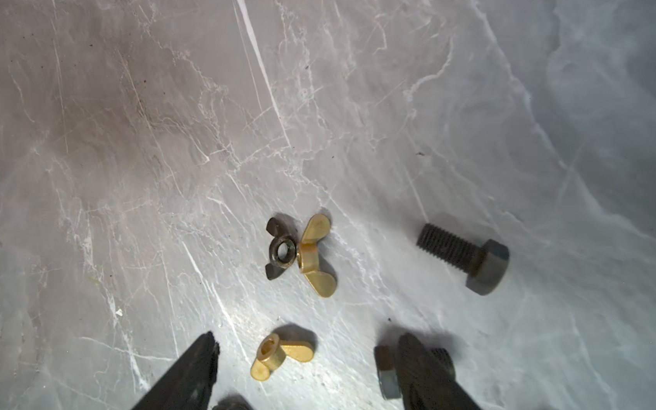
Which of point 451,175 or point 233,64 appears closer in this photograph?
point 451,175

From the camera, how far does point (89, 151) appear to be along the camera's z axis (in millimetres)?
231

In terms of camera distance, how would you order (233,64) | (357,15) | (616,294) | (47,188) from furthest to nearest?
(47,188)
(233,64)
(357,15)
(616,294)

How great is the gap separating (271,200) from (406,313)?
11.2cm

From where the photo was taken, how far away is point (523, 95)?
0.502 feet

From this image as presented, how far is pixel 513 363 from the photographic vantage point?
152 mm

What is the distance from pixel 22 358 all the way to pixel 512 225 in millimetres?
452

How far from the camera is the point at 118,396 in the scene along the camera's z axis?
21.7 centimetres

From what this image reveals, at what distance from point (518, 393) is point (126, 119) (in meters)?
0.338

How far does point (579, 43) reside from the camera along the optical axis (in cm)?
14.8

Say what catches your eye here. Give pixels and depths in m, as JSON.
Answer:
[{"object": "stubby black bolt", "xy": [465, 257], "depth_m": 0.141}, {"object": "grey marbled counter", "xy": [144, 134], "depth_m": 0.215}, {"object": "black wing nut", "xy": [278, 250], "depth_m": 0.183}]

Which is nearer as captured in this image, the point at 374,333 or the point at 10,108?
the point at 374,333

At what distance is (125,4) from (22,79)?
0.160m

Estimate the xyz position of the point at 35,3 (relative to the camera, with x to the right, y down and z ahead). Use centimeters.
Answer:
(-32.3, -20.8, 25.5)

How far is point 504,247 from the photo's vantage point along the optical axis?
14.2 centimetres

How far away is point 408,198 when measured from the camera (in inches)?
6.52

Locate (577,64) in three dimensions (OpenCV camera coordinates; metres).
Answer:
(0.131, -0.070, 0.148)

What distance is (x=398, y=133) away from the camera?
0.168 m
